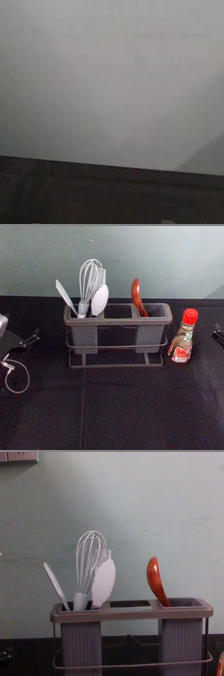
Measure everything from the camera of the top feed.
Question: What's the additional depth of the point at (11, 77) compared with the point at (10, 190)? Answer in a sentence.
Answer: How much farther the point at (11, 77) is than the point at (10, 190) from the camera: 32.2 cm.

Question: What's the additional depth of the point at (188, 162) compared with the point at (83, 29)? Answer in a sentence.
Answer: How much farther the point at (188, 162) is than the point at (83, 29) from the camera: 13.7 cm.

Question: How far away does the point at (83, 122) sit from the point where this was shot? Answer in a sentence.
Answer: The z-distance from the camera to the point at (83, 122) is 72.8 cm.

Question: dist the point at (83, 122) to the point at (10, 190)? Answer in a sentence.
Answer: The estimated distance from the point at (10, 190) to the point at (83, 122) is 38.1 cm.

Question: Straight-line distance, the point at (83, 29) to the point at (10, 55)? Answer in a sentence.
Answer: Between the point at (83, 29) and the point at (10, 55), the distance is 17.8 cm.

